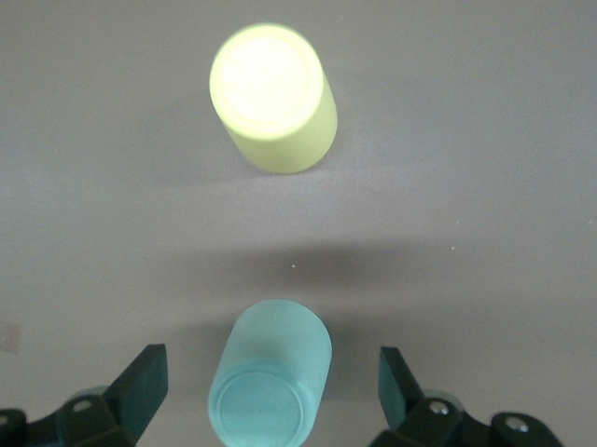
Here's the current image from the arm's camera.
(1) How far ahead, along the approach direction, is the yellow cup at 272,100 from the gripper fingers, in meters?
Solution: Approximately 0.026m
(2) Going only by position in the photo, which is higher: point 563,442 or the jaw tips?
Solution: The jaw tips
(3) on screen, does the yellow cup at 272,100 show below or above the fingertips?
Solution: Above
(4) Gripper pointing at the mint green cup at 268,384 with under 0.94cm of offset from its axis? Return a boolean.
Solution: False
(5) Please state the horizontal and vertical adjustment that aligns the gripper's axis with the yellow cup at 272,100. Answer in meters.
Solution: Left by 0.003m, up by 0.118m
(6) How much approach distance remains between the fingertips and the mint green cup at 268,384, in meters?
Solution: Approximately 0.009m
